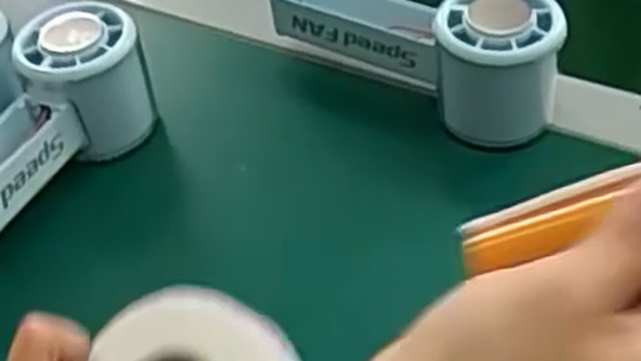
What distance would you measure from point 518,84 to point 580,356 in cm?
22.2

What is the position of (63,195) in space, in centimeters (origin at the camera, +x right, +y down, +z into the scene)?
(-12.6, 0.7, 45.9)

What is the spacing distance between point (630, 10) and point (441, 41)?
36.88 inches

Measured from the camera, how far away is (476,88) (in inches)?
16.48

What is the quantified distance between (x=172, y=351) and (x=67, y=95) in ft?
0.553

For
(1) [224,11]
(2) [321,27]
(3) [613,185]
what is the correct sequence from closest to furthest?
(3) [613,185], (2) [321,27], (1) [224,11]

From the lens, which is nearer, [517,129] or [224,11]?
[517,129]

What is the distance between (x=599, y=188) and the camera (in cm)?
25.0

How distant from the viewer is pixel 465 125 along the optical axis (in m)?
0.443

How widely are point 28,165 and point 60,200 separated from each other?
4.4 cm

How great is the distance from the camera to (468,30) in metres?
0.408

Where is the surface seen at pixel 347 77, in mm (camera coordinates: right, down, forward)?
(14, -54, 488)

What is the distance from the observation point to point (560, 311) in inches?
8.11

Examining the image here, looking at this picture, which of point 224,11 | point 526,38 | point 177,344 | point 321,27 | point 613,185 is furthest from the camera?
point 224,11

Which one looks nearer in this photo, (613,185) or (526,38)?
(613,185)

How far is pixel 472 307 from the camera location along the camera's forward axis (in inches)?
8.42

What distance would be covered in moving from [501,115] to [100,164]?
19.9 cm

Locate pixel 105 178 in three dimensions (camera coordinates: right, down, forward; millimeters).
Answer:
(-108, -1, 471)

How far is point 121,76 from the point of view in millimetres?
426

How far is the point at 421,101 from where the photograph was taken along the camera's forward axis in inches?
18.49

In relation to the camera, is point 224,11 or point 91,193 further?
point 224,11

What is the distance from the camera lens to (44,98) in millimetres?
427

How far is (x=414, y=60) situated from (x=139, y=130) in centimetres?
14.0
